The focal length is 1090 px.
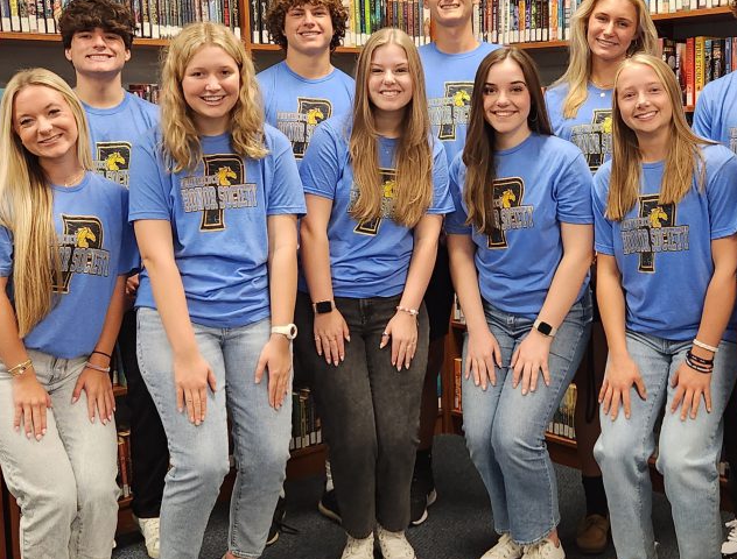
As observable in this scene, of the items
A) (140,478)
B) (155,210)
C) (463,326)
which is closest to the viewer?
(155,210)

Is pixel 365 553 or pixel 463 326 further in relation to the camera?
pixel 463 326

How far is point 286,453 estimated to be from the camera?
2.83 m

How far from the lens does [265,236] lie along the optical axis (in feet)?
9.29

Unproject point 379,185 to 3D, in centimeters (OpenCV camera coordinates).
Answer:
(3, -26, 302)

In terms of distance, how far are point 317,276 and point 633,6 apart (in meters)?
1.21

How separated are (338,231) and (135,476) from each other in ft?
3.24

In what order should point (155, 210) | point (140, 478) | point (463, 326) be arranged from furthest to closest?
point (463, 326) → point (140, 478) → point (155, 210)

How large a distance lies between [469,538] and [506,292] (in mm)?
839

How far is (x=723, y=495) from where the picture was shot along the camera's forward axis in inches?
142

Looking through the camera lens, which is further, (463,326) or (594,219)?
(463,326)

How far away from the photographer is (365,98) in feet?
9.84

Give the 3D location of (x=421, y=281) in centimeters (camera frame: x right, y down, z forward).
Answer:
(15, 1, 308)

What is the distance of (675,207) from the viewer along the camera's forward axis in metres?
2.74

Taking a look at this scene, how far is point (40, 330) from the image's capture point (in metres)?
2.75

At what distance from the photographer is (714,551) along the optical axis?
2.70m

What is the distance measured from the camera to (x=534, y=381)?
2.93 metres

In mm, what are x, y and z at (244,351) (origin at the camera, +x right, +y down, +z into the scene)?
(-314, 183, 2787)

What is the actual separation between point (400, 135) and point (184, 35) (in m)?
0.65

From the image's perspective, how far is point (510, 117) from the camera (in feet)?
9.66

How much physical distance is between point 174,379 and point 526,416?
933 mm

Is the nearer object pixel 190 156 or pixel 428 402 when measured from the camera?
pixel 190 156

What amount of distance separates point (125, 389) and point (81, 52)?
107 centimetres
